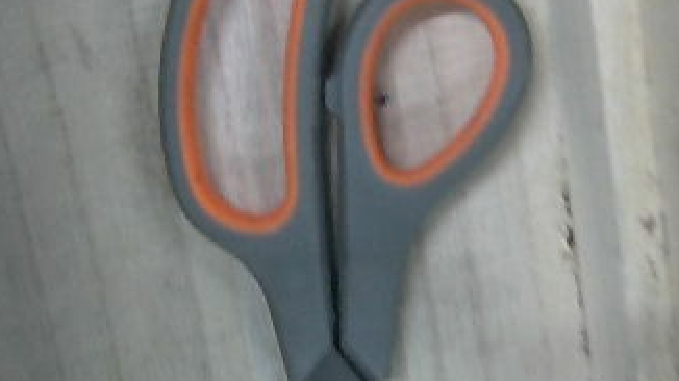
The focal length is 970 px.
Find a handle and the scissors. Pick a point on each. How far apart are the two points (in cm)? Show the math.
Handle: pixel (280, 240), depth ≈ 20.8 cm
Scissors: pixel (330, 246), depth ≈ 21.1 cm
Offset across the image ≈ 1.1 cm
Depth offset = 21.1 - 20.8 = 0.3 cm
Total distance = √(offset across the image² + depth offset²) = √(1.1² + 0.3²) = 1.1 cm
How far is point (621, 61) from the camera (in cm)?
17.5
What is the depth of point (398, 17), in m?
0.208
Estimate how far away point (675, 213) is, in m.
0.170
